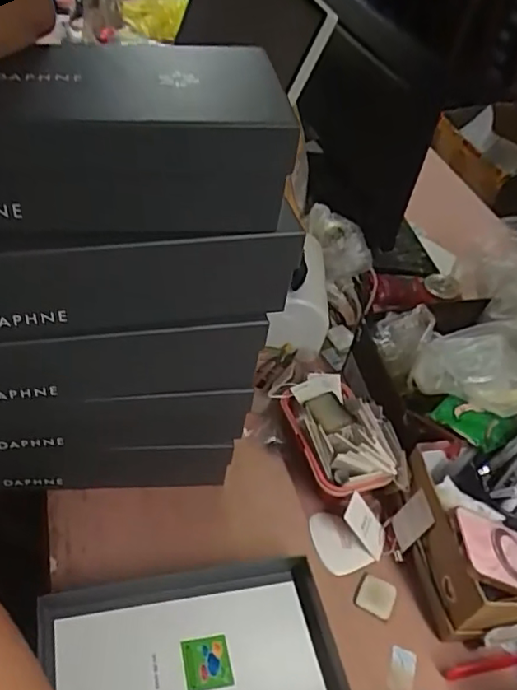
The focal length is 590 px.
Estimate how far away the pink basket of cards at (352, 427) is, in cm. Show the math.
Edges: (315, 372), (371, 489)
Real size ≈ 16.7 cm
Size in the image = √((371 − 315)² + (489 − 372)²) = 130 px
Distance = focal length × real size ÷ size in the image = 590 × 16.7 ÷ 130 = 75.8 cm
